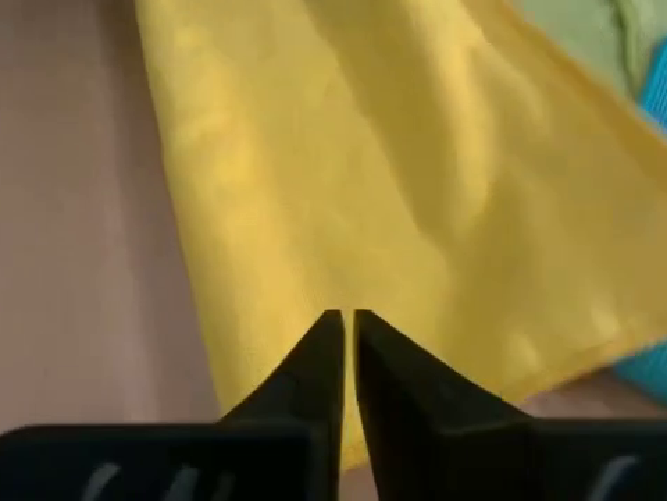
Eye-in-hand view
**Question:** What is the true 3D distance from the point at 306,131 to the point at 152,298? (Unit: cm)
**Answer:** 10 centimeters

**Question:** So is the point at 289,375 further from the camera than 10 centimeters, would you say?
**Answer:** nope

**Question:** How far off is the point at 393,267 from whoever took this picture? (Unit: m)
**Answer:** 0.17 meters

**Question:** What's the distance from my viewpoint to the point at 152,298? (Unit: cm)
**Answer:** 17 centimeters

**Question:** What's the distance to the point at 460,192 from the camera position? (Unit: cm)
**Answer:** 18 centimeters

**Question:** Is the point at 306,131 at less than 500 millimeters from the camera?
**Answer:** yep

